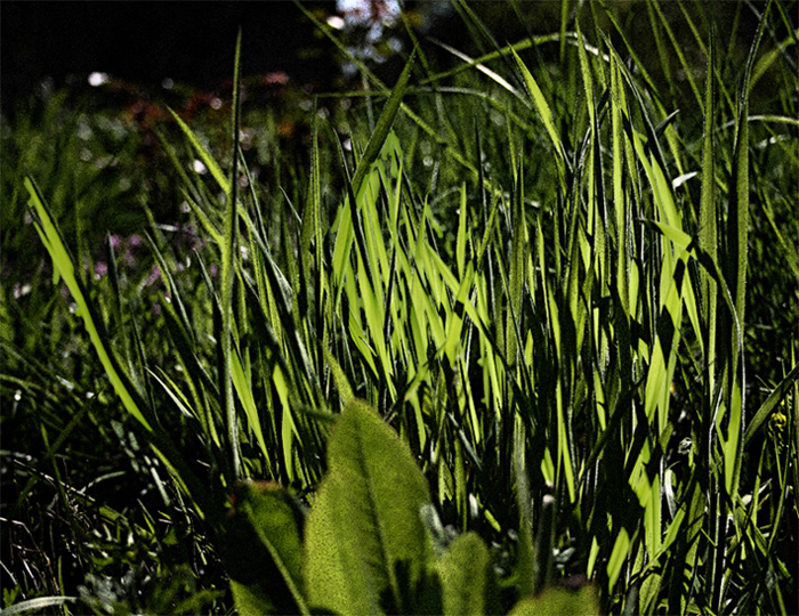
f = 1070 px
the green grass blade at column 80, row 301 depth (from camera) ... 52 cm
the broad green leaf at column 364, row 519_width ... 5 cm
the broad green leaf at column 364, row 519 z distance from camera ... 47 cm
